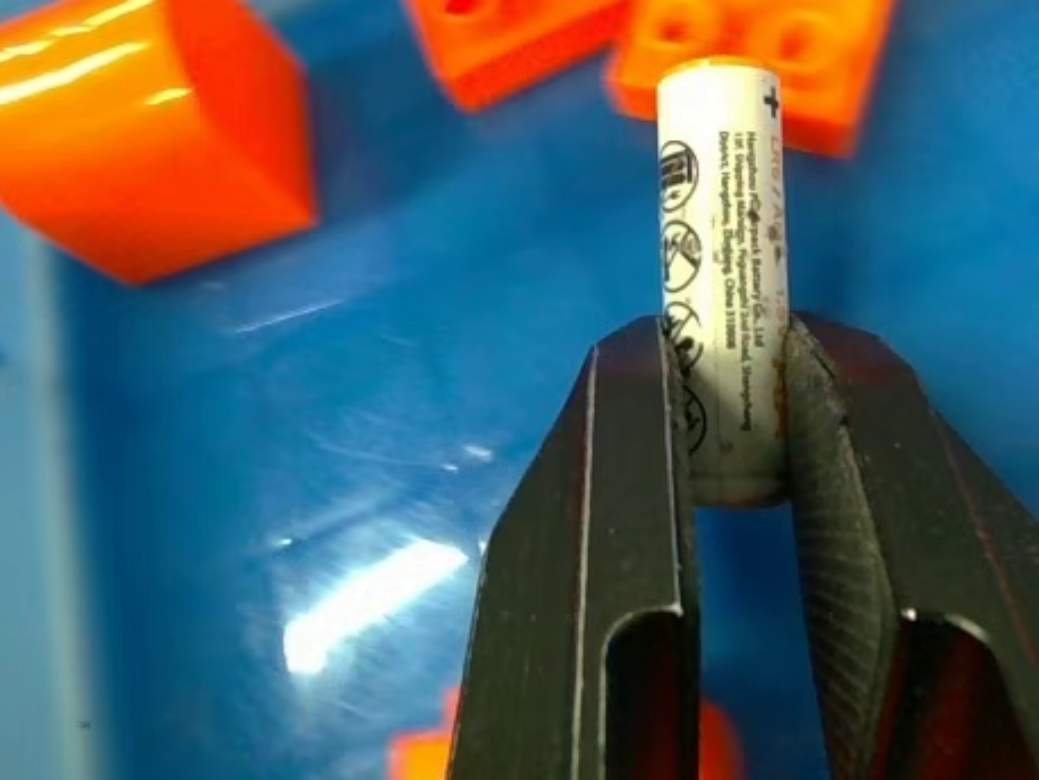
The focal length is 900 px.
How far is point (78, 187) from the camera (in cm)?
11.0
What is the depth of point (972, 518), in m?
0.064
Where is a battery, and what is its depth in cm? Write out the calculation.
Pixel: (722, 266)
Edge pixels: (719, 59), (732, 501)
Size in pixels = √((732 - 719)² + (501 - 59)²) = 442 px
Physical size ≈ 4.6 cm
Distance from the camera = focal length · physical size / size in pixels = 900 · 4.6 / 442 = 9.4 cm
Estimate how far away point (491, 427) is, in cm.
11.1
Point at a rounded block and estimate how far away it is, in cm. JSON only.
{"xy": [130, 116], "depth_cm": 10.6}
